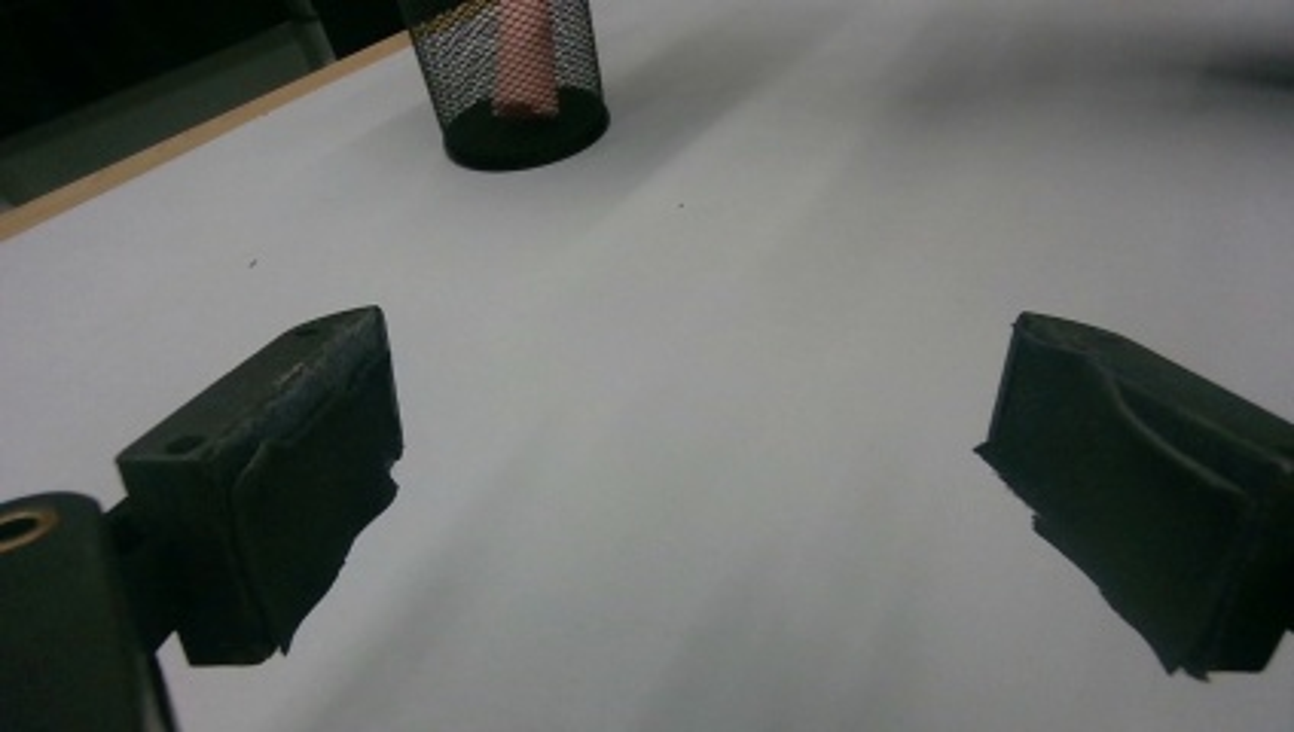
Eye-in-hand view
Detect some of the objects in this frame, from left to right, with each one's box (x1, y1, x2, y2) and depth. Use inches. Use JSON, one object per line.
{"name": "black mesh pen holder", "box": [400, 0, 610, 171], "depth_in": 11.7}
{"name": "pink cylindrical object", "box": [494, 0, 558, 119], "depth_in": 11.8}

